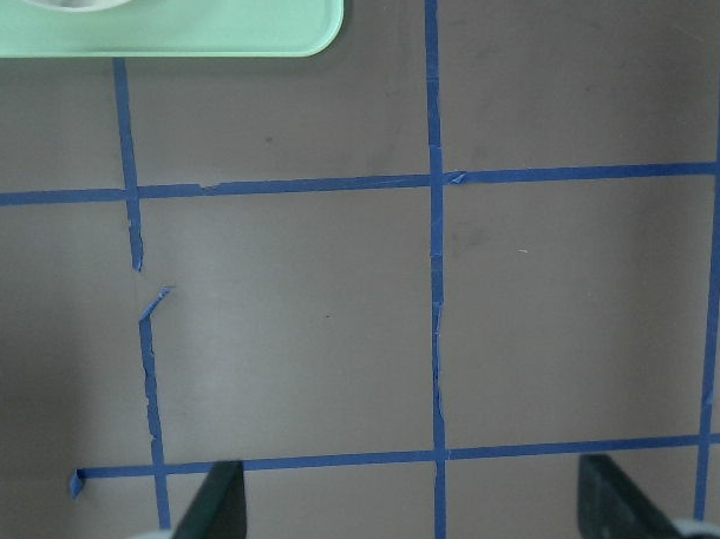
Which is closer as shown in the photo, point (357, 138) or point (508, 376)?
point (357, 138)

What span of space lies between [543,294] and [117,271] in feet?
1.181

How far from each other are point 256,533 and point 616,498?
45.5cm

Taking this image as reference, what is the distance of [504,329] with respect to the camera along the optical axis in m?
0.475

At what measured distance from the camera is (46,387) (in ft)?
1.553

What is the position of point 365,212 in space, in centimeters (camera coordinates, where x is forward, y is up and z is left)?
(45.3, 4.7, -0.4)

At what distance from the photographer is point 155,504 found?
0.496 metres

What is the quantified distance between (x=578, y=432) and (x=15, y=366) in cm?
49.8

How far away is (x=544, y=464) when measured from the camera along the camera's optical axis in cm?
49.9

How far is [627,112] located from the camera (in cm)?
44.4

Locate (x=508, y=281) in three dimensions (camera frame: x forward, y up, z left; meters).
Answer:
(0.467, -0.010, -0.127)

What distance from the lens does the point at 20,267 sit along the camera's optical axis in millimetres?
454

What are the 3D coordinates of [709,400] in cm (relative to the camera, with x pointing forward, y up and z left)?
(49.2, -11.9, -31.8)

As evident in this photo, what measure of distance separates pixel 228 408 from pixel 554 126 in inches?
14.35

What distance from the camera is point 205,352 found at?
18.56 inches

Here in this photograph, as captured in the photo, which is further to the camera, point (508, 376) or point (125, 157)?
point (508, 376)

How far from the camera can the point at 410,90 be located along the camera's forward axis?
0.437 meters

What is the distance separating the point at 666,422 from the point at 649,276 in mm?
140

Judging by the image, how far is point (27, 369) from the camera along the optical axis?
0.470 meters

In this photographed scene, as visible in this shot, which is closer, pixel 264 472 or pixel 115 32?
pixel 115 32

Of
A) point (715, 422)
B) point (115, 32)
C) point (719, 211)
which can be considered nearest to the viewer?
point (115, 32)

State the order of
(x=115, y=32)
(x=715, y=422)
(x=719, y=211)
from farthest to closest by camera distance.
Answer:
(x=715, y=422)
(x=719, y=211)
(x=115, y=32)

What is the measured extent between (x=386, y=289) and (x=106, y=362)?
247 millimetres
